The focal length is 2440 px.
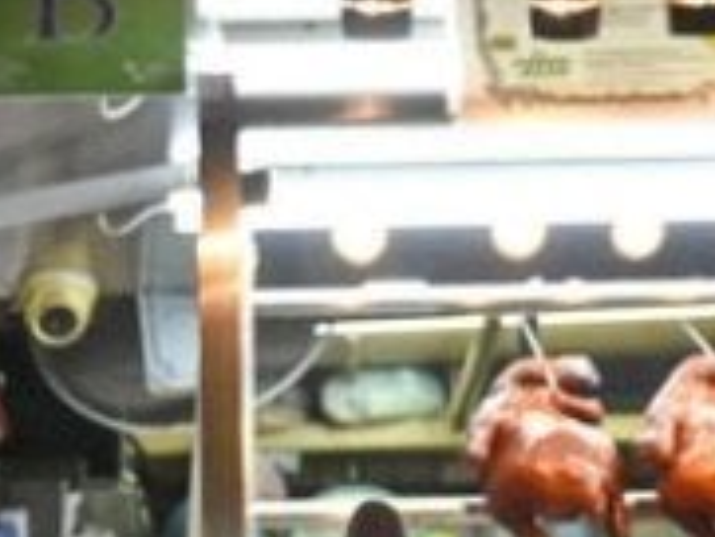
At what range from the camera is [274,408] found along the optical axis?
5.45 m

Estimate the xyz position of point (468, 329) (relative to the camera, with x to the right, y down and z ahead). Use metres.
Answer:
(0.24, 0.13, 5.41)

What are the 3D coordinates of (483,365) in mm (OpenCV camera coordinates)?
(246, 191, 4875)

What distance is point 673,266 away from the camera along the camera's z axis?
5068mm

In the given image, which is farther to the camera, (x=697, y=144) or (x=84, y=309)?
(x=84, y=309)

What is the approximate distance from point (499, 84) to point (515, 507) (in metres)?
0.73

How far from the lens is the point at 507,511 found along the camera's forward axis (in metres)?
4.12

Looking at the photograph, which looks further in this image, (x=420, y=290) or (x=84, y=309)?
(x=84, y=309)

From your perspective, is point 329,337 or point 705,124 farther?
point 329,337

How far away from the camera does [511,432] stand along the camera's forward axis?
4.14 m

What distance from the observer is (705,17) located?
12.5 feet

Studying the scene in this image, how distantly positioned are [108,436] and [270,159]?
290cm

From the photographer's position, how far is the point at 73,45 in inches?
143

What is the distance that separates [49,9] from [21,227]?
4.59 feet

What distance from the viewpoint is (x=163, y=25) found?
3637 mm

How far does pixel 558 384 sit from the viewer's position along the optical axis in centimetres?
424

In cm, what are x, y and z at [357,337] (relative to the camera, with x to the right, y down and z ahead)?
(0, 15, 542)

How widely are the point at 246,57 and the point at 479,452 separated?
79 centimetres

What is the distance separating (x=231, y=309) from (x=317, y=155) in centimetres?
33

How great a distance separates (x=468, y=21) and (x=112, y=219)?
1.32 meters

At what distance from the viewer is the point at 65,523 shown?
621 cm
